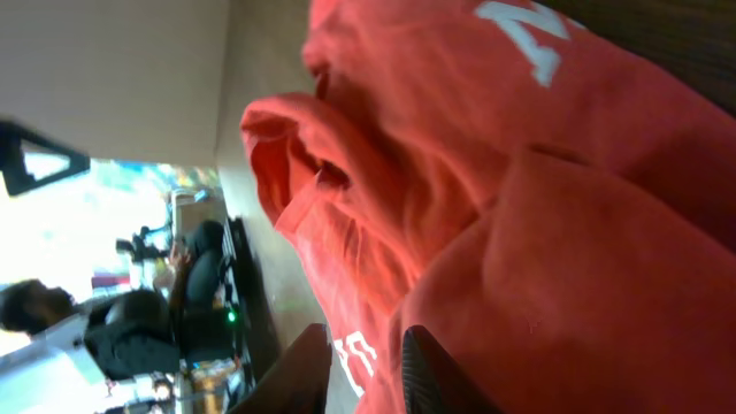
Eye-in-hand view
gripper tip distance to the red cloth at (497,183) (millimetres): 69
